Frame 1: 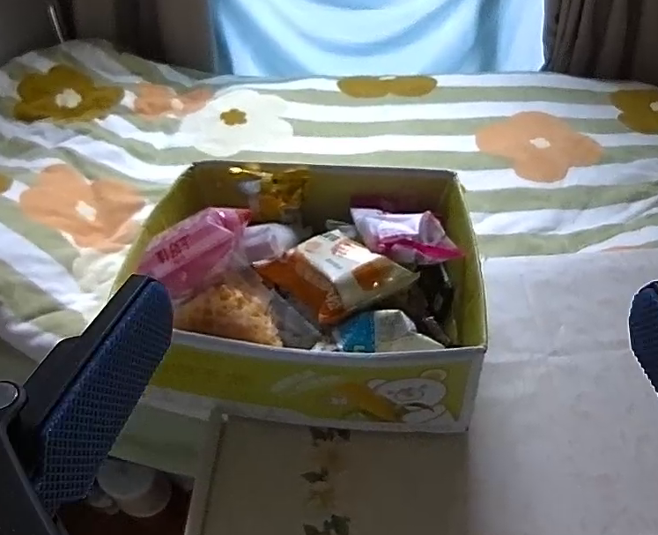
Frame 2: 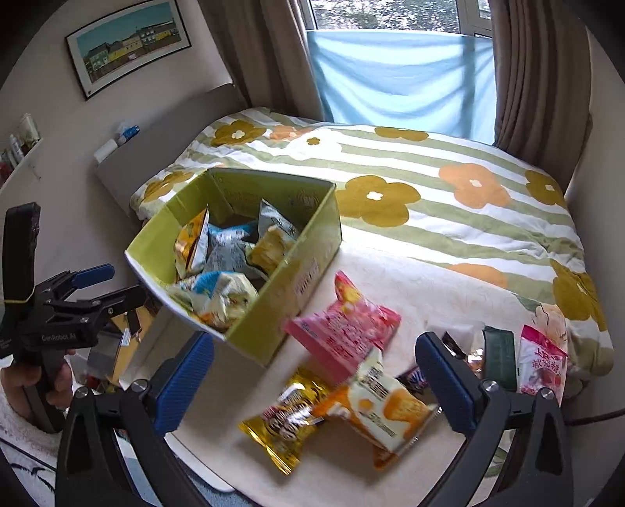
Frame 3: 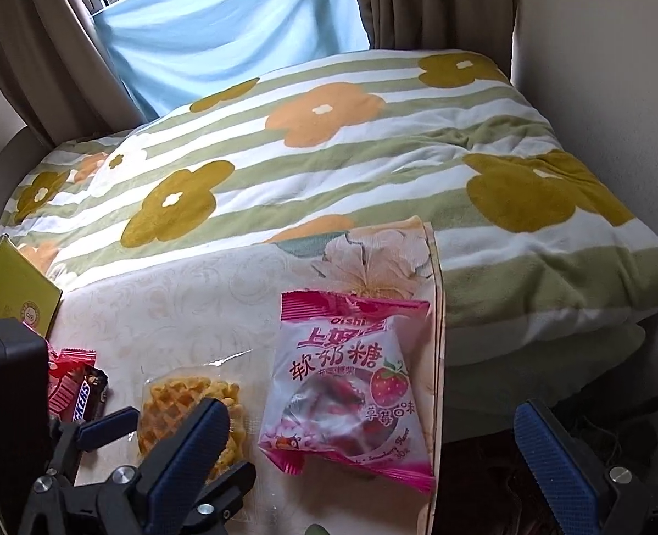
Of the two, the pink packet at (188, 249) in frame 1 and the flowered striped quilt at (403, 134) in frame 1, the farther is the flowered striped quilt.
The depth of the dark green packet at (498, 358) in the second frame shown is 21 cm.
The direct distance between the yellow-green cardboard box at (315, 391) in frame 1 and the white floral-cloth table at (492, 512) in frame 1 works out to 18 cm.
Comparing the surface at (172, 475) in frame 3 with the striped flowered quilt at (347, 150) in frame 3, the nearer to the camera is the surface at (172, 475) in frame 3.
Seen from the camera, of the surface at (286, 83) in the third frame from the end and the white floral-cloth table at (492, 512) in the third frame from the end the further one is the surface at (286, 83) in the third frame from the end.
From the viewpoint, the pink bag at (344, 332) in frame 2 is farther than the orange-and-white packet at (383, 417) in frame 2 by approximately 7 cm.
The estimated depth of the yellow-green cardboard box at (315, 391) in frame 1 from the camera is 42 cm.
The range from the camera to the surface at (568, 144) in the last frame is 69 cm.
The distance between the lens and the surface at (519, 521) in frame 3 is 40 cm.
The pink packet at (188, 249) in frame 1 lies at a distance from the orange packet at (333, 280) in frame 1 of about 12 cm.
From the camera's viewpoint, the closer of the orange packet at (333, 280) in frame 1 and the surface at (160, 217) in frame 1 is the orange packet at (333, 280) in frame 1.
